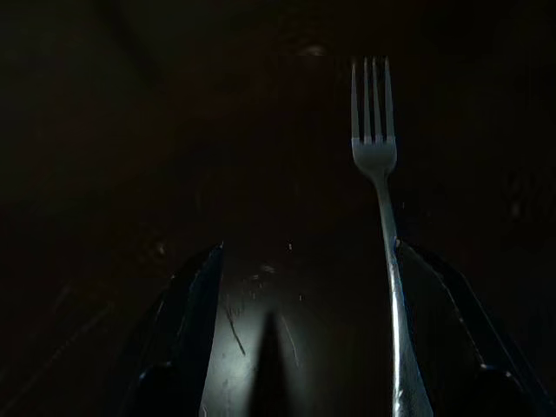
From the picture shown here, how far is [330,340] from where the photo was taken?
0.128m

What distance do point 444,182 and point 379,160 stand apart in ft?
0.098

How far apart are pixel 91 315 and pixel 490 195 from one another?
0.177 metres

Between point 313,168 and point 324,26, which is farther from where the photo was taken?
point 324,26

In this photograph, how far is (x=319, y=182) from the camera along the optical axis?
0.537 feet

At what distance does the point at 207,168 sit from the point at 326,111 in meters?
0.070

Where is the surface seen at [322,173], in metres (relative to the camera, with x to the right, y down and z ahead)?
(0.021, -0.016, 0.166)

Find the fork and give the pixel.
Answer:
(374,157)

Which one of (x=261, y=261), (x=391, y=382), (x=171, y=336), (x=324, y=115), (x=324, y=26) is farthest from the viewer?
(x=324, y=26)

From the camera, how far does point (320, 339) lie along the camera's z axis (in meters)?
0.129

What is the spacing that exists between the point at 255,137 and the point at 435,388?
142 millimetres

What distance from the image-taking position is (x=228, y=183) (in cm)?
17.2

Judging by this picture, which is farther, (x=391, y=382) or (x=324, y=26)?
(x=324, y=26)

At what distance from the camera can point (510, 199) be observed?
0.148 m

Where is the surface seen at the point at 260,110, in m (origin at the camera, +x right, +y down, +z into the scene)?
(-0.011, -0.055, 0.199)

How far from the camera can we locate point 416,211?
147 millimetres

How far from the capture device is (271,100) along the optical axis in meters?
0.203

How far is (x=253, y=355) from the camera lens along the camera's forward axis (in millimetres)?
129
